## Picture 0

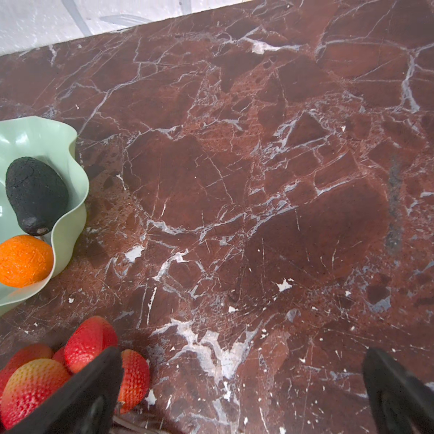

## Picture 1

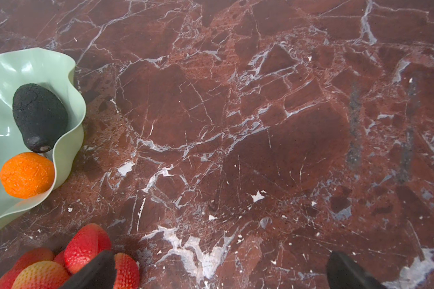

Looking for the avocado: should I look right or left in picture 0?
Left
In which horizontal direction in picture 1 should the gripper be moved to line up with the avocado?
Left
